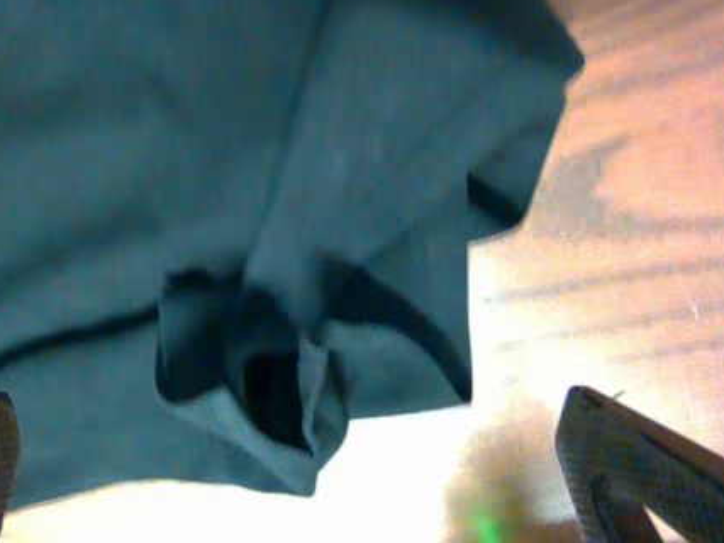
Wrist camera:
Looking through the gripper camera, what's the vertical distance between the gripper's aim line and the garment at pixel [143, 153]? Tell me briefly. About 0.5cm up.
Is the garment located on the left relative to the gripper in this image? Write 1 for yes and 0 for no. 1
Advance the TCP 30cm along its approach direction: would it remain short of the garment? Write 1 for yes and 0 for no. 0
